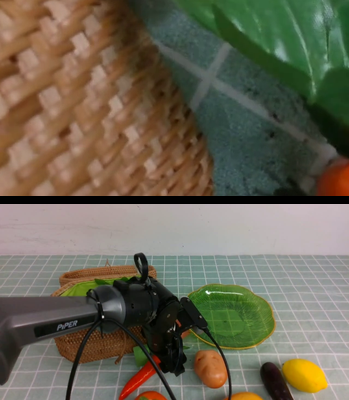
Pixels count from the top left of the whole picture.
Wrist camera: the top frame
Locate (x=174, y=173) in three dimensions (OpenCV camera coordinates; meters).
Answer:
(0.000, 0.018, 0.133)

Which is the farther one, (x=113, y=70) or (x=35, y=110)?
(x=113, y=70)

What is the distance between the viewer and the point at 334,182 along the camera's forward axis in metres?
0.120

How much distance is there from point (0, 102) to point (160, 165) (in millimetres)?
45

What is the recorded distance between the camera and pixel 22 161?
91mm

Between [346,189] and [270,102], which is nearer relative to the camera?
[346,189]

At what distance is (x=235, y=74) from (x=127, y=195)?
56 mm

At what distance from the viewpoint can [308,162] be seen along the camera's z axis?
15.2 cm

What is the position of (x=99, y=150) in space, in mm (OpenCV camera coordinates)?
(-14, 10, 109)

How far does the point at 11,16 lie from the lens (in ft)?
0.348

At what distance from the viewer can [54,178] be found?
96 millimetres

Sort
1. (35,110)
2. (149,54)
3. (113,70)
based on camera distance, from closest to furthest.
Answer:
(35,110) < (113,70) < (149,54)

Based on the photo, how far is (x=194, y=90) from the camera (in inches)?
6.24

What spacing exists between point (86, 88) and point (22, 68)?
17 mm

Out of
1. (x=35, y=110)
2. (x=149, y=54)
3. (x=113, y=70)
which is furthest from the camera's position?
(x=149, y=54)

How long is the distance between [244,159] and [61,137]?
0.070 m

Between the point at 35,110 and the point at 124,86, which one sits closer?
the point at 35,110

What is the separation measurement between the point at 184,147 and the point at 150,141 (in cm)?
1.7

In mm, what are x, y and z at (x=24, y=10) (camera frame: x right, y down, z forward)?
(-28, -17, 111)

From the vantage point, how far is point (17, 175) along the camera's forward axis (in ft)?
0.292

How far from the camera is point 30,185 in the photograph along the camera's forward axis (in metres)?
0.090

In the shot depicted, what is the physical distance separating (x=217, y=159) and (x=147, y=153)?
0.134 feet

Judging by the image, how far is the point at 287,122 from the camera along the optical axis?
152 millimetres
